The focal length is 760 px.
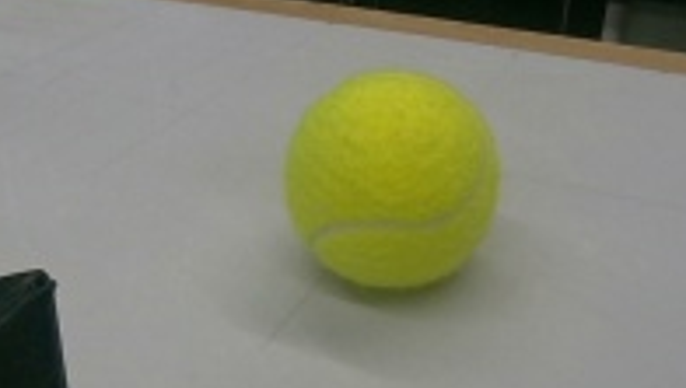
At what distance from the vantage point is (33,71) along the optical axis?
41.4cm

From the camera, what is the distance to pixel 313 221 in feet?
0.728

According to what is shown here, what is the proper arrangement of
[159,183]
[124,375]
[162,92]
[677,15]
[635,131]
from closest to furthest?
[124,375]
[159,183]
[635,131]
[162,92]
[677,15]

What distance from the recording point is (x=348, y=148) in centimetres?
21.0

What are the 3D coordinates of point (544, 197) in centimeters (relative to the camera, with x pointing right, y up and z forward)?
(7.9, -0.2, 29.7)

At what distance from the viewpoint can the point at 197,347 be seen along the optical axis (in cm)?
22.0

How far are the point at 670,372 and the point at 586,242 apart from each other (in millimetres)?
68

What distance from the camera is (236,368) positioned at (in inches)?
8.39

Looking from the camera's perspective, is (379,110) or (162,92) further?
(162,92)

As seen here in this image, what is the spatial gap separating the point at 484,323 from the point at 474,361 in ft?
0.062

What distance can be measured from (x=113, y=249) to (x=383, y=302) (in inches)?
3.82

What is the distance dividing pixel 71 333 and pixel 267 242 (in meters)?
0.074

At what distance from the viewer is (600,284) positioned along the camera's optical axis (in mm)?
247

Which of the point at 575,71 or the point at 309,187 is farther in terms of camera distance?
the point at 575,71

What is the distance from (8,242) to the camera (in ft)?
0.887

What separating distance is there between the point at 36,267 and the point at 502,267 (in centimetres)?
15.7

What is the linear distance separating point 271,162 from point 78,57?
0.172 meters

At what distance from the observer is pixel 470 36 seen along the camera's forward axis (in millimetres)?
489

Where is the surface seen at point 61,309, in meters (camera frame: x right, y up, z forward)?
(-0.088, -0.036, 0.238)

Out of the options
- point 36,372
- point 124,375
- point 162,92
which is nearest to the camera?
point 36,372

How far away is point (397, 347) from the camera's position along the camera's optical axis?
0.720ft

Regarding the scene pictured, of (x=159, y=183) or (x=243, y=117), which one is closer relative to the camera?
(x=159, y=183)

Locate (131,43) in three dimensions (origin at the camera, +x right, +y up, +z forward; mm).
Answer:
(-121, 85, 454)
